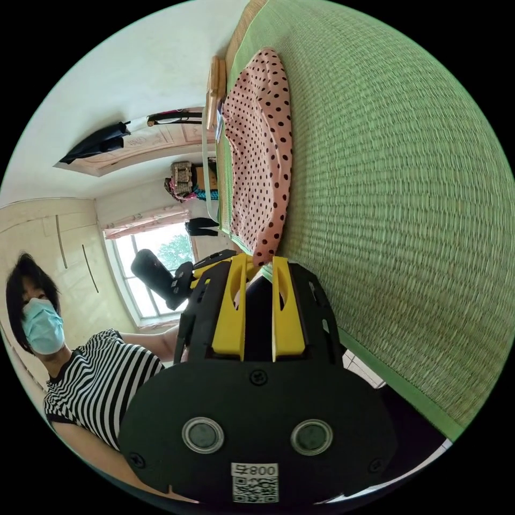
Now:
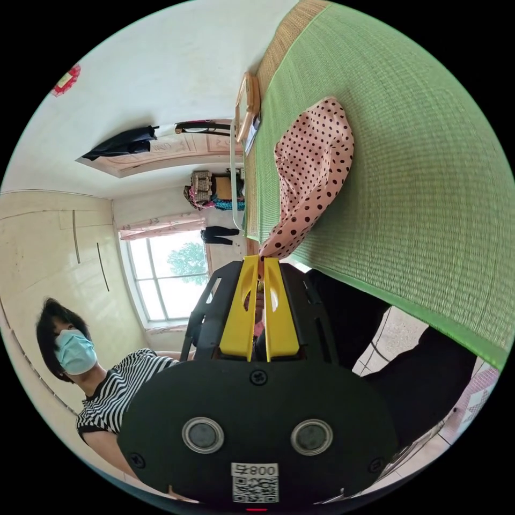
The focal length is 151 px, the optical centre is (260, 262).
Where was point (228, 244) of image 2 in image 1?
[214, 235]
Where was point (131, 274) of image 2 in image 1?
[119, 272]
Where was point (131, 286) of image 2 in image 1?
[120, 285]
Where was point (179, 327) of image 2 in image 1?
[171, 322]
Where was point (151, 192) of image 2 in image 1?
[132, 188]
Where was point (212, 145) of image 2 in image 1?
[189, 135]
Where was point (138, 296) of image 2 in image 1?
[128, 295]
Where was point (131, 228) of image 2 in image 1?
[115, 226]
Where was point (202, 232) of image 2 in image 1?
[186, 224]
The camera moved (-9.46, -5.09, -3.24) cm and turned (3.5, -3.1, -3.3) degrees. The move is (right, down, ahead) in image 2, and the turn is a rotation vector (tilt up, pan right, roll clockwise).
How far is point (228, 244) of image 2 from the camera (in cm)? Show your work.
Match in image 1: (214, 235)
Lens distortion: small
Corrected for the turn = (214, 235) rotated by (-3.5, 3.1, 3.3) degrees = (224, 242)
Shift in x = 224 - 228 = -4 px, too small to triangulate
Estimated depth ≈ 274.5 cm
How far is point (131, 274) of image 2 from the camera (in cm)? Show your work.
Match in image 1: (119, 272)
Lens distortion: too large to triangulate
Estimated depth ≈ 273.2 cm
